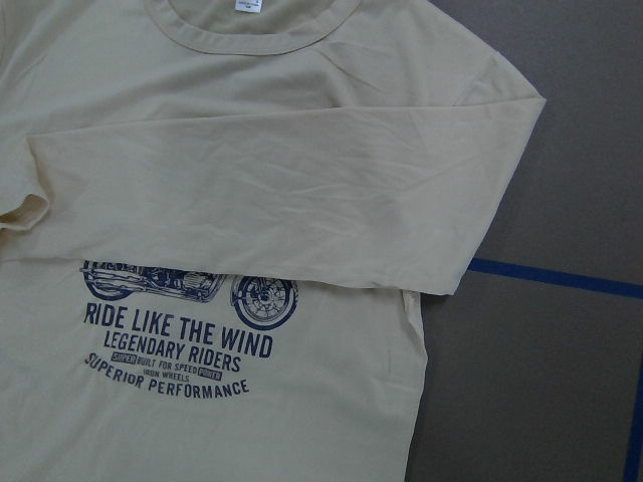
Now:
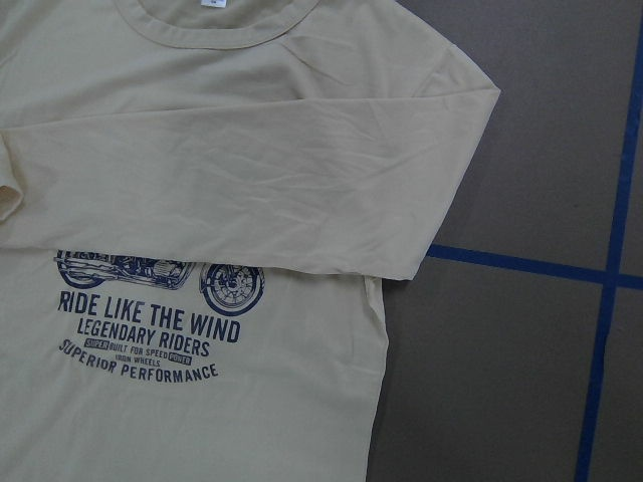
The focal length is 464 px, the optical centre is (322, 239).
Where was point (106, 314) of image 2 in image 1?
[134, 327]
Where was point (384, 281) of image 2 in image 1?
[423, 296]
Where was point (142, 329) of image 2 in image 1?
[171, 343]
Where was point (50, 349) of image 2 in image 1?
[75, 363]
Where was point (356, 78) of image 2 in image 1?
[394, 86]
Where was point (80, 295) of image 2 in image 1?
[107, 307]
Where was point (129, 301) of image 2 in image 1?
[157, 314]
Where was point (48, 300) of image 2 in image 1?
[74, 312]
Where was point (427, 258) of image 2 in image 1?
[468, 272]
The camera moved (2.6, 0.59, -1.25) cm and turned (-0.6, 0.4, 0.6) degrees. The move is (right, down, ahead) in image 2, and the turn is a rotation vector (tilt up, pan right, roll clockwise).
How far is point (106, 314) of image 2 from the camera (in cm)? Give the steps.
Same point in image 1: (134, 327)
Lens distortion: small
Corrected for the turn = (134, 327) rotated by (0.6, -0.4, -0.6) degrees = (131, 324)
Disparity in x = 131 − 106 = 25 px
Pixels from centre = 131 − 322 = -191 px
Depth = (focal length × move right − pixels from centre × move ahead) / disparity = (464 × 2.6 − (-191) × (-1.25)) / 25 = (1206.4 − 238.75) / 25 = 967.65 / 25 = 38.7 cm
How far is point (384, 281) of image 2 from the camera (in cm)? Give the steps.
Same point in image 1: (423, 296)
Lens distortion: small
Corrected for the turn = (423, 296) rotated by (0.6, -0.4, -0.6) degrees = (420, 290)
Disparity in x = 420 − 384 = 36 px
Pixels from centre = 420 − 322 = 98 px
Depth = (focal length × move right − pixels from centre × move ahead) / disparity = (464 × 2.6 − 98 × (-1.25)) / 36 = (1206.4 − (-122.5)) / 36 = 1328.9 / 36 = 36.9 cm
